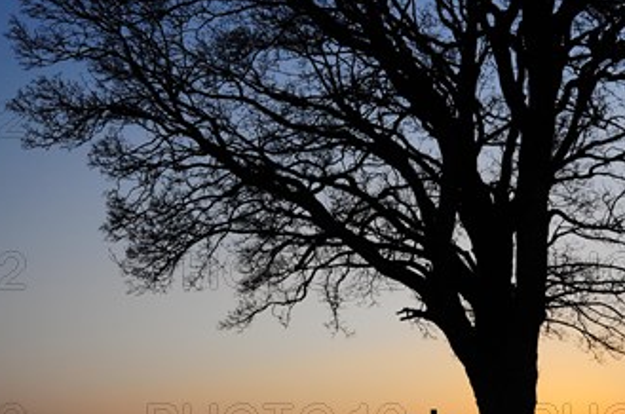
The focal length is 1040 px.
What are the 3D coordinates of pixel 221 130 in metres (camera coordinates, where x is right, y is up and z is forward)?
(-1.53, 1.29, 17.33)

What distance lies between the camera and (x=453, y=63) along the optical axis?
16915 mm

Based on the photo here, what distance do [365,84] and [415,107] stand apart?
103 centimetres

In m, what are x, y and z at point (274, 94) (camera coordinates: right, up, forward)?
(-0.63, 1.86, 17.04)

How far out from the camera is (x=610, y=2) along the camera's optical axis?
1523 centimetres

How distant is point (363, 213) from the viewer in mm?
16940

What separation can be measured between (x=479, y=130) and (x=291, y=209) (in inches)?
133

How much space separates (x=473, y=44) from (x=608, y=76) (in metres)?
2.27

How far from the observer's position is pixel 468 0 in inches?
623

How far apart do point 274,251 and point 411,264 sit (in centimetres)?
231

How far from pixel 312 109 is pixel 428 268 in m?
3.23

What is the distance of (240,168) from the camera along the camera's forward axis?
56.1 feet

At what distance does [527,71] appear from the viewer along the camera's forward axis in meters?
16.7

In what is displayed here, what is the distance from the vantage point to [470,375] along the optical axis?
16.6m

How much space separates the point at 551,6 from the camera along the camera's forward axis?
52.9 ft

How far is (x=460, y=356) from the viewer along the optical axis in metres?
16.7

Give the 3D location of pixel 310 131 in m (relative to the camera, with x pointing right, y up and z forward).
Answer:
(-0.03, 1.22, 16.81)

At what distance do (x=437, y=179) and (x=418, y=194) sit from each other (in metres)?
0.43
